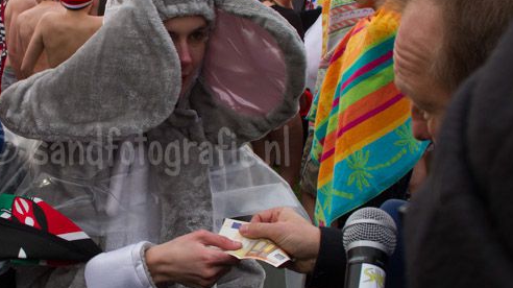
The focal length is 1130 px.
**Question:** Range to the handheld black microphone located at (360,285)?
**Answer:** Estimated at 135 centimeters.

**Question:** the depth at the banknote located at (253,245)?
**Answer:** Depth: 174 centimeters.

